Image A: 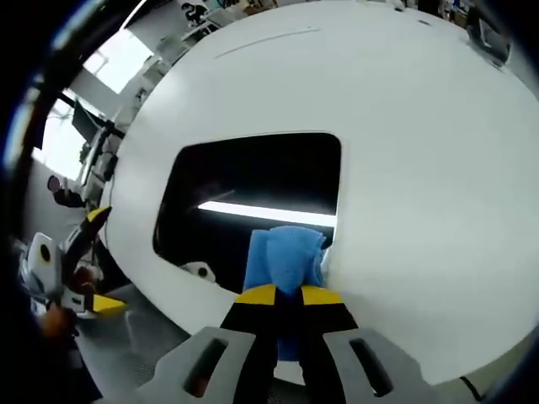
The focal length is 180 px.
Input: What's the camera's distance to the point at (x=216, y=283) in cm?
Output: 15.2 cm
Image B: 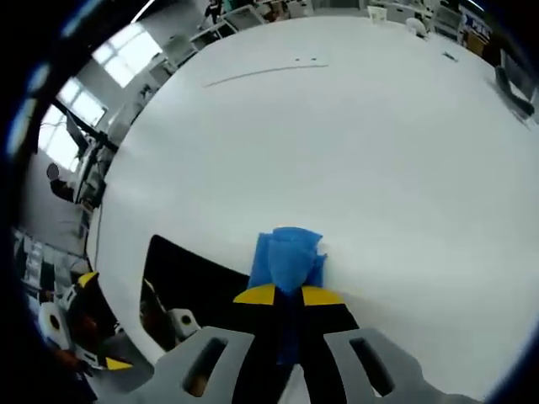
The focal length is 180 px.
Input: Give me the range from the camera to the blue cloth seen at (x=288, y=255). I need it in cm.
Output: 10.7 cm
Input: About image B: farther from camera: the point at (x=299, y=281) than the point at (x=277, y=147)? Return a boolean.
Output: false
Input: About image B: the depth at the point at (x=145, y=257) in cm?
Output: 20.8 cm
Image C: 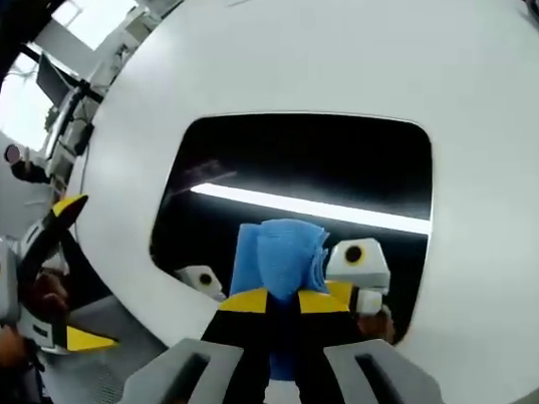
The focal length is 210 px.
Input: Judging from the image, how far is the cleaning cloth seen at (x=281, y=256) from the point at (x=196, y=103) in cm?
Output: 21.2 cm
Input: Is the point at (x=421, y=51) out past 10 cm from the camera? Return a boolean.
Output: true
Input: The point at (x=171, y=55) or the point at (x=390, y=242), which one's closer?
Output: the point at (x=390, y=242)
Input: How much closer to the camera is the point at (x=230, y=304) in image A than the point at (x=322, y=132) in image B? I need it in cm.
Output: 4.1 cm
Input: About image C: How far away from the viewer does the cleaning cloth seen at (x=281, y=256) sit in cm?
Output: 10.5 cm
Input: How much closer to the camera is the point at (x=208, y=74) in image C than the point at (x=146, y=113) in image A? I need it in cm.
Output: 18.2 cm
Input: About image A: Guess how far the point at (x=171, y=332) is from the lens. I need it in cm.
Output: 15.4 cm
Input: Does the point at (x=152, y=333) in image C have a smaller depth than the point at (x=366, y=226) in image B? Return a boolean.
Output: false
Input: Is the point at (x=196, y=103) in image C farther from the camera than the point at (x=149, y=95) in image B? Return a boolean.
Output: false
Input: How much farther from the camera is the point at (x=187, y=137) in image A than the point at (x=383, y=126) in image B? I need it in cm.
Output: 7.6 cm
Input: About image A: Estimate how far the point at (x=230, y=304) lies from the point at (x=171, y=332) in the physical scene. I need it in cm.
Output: 11.9 cm
